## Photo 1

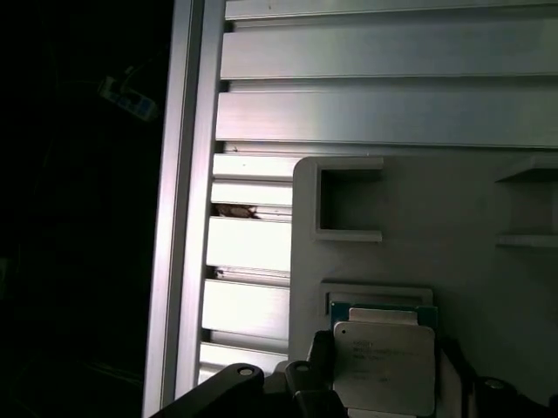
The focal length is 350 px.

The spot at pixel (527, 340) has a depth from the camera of sixteen centimetres.
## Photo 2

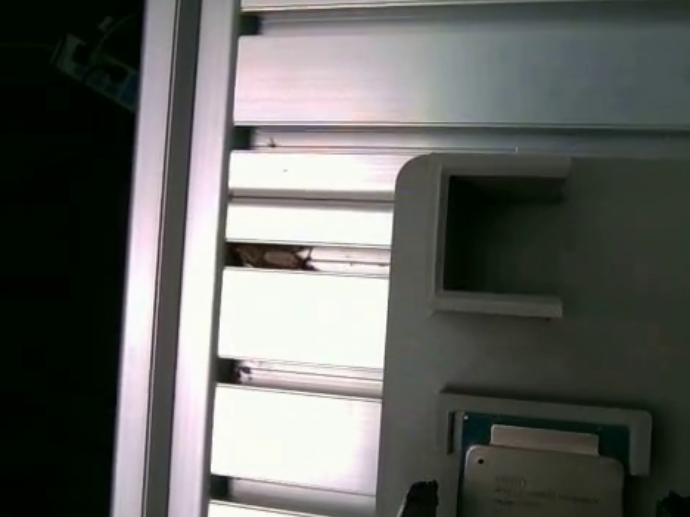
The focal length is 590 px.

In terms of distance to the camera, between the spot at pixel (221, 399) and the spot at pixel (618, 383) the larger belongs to the spot at pixel (221, 399).
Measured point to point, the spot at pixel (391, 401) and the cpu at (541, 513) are five centimetres apart.
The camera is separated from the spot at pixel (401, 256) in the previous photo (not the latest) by eighteen centimetres.
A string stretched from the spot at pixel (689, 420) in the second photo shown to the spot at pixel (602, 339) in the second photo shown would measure three centimetres.
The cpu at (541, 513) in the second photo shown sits fourteen centimetres from the camera.
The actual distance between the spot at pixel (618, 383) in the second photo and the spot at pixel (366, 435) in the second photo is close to seven centimetres.
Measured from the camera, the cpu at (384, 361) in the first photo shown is thirteen centimetres away.
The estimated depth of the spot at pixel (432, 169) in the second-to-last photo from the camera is eighteen centimetres.
